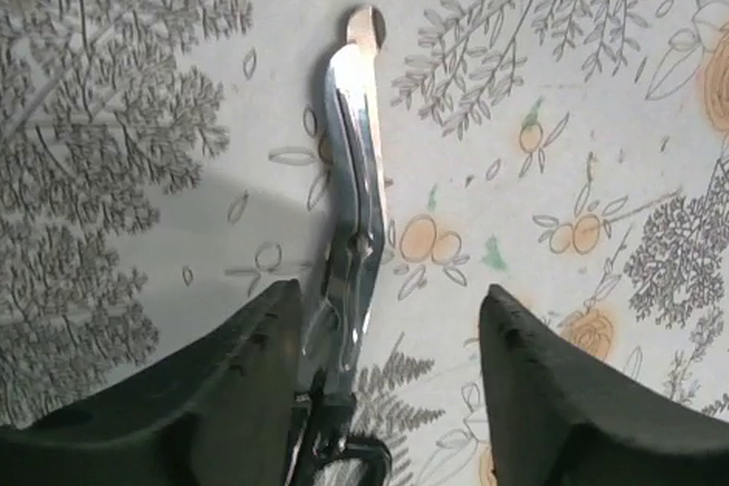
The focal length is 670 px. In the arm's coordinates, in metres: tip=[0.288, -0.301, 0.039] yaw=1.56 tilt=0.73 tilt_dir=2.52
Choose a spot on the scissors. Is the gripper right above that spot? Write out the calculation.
Scissors: at (322, 443)
Spot straight below the gripper: (345, 264)
Offset right in the image ≈ -0.007 m
Offset up in the image ≈ -0.052 m
Image right, in the arm's axes = (cos(yaw), sin(yaw)) = (cos(1.56), sin(1.56)) = (0.011, 1.000)
Image up, in the arm's axes = (-sin(yaw), cos(yaw)) = (-1.000, 0.011)
Move = offset right * image right + offset up * image up = -0.007 * (0.011, 1.000) + (-0.052) * (-1.000, 0.011) = (0.052, -0.008) m
Target = tip + move = (0.288, -0.301) + (0.052, -0.008) = (0.340, -0.309) m
Distance to move = sqrt(0.052^2 + (-0.008)^2) = 0.053 m
Lined up (within 0.02 m)? 0.053 >= 0.02, so no
